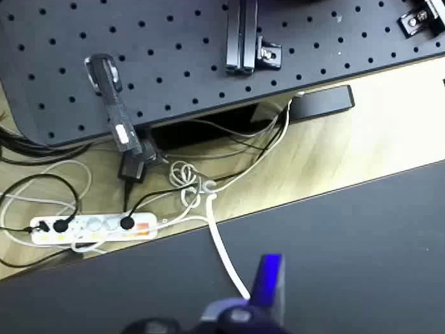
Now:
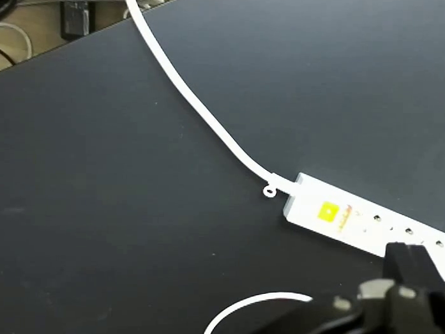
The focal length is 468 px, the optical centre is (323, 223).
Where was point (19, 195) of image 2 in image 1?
out of view
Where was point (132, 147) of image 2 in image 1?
[190, 310]
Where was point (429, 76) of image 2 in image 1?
[403, 282]
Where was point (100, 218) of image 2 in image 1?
out of view
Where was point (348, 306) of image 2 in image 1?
on the gripper
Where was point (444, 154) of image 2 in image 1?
out of view
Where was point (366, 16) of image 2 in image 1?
[364, 239]
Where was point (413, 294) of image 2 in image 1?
on the gripper
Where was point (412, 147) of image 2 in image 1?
[387, 329]
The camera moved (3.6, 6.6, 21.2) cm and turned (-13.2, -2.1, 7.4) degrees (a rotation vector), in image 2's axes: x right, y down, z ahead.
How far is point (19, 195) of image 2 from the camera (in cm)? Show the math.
In image 1: out of view, so can't triangulate
Depth by eye ≈ 46.2 cm
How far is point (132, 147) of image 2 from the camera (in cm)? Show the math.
In image 1: (190, 310)
Lens distortion: small
With the camera's turn undone = (190, 310) rotated by (13.2, 2.1, -7.4) degrees = (216, 216)
Shift in x = 216 - 132 = 84 px
Pixels from centre = 216 - 323 = -107 px
Depth = (focal length * move right - pixels from centre * move ahead) / shift = (468 * 3.6 - (-107) * 21.2) / 84 = (1684.8 - (-2268.4)) / 84 = 3953.2 / 84 = 47.1 cm
